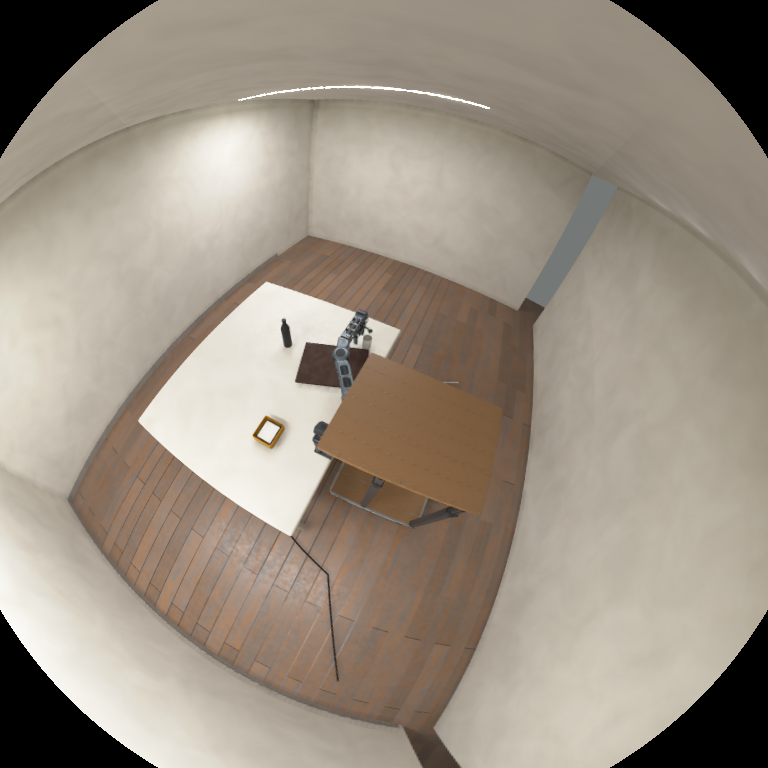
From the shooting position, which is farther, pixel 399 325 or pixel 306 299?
pixel 399 325

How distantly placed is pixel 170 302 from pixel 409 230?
3.447 metres

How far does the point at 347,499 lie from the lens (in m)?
1.934

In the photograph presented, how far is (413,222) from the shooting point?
353.0 centimetres

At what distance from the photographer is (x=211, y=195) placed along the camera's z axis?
2032 millimetres

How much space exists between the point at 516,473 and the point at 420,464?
6.050ft

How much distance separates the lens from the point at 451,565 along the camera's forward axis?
1842mm

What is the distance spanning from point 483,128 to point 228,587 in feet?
17.714

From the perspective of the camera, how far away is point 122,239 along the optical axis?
1321 mm

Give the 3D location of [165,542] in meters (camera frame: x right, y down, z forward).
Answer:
(-1.895, 1.375, 1.487)

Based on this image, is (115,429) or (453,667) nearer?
(453,667)

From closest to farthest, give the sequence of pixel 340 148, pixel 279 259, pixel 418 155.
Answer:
1. pixel 418 155
2. pixel 340 148
3. pixel 279 259

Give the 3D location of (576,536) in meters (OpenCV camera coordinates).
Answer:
(1.300, 1.030, 1.278)

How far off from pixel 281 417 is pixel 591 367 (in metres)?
2.557

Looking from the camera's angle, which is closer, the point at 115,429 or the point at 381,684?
the point at 381,684

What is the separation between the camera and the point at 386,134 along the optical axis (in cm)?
253.7

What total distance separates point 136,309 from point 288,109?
3146mm

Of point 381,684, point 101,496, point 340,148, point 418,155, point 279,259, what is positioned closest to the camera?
point 381,684

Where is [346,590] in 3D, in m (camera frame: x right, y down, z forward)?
(-0.290, 1.595, 1.634)

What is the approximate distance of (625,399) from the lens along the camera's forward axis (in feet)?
4.432

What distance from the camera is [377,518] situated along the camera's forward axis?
2.007 m

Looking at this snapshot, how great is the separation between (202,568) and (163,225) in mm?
3168

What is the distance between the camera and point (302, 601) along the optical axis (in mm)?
1521
